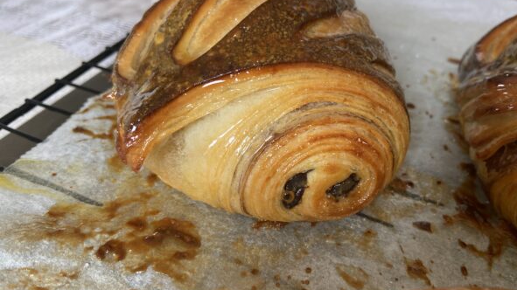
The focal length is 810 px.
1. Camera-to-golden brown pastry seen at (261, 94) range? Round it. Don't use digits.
ten inches
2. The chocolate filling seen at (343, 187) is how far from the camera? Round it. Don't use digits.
ten inches
